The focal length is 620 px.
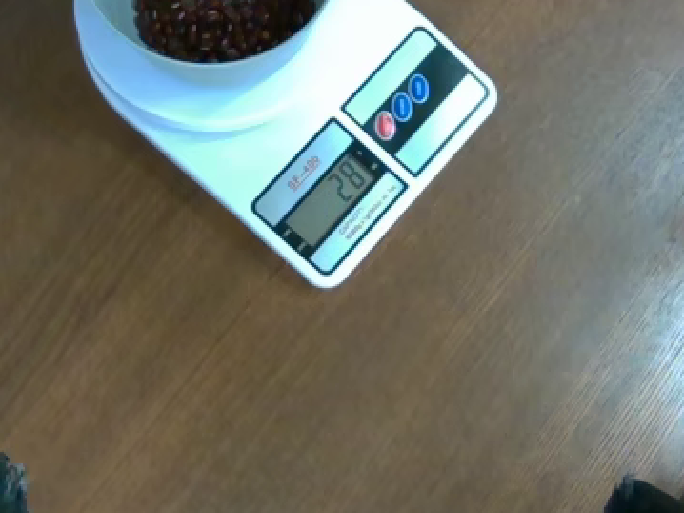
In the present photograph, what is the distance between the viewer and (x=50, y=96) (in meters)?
0.353

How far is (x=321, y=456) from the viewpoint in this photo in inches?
12.68

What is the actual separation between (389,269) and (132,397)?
15.5 cm

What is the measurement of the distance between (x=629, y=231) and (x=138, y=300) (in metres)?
0.280

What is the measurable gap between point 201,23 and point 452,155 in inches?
5.88

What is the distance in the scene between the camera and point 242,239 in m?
0.343

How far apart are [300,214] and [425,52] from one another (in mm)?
117

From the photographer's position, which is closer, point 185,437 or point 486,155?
point 185,437

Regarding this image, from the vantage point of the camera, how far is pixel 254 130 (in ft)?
1.083

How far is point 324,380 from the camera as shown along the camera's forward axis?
33.0 centimetres

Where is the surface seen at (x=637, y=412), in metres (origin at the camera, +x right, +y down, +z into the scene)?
(0.163, 0.086, 0.340)

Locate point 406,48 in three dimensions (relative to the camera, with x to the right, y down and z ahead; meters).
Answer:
(0.036, -0.115, 0.350)

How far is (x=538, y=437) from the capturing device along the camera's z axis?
1.092 ft

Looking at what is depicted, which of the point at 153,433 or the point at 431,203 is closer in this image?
the point at 153,433

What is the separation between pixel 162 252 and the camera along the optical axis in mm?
338

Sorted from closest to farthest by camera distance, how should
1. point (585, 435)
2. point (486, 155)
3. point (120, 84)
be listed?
point (120, 84), point (585, 435), point (486, 155)

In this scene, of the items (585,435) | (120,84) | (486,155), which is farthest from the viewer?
(486,155)

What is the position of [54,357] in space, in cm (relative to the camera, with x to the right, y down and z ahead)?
(-15.4, 5.4, 32.3)

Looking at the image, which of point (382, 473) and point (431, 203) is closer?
point (382, 473)

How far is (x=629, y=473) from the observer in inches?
13.10

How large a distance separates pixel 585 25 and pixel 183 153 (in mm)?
254

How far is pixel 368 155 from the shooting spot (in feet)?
1.111

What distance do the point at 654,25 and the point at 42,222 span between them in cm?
38.1
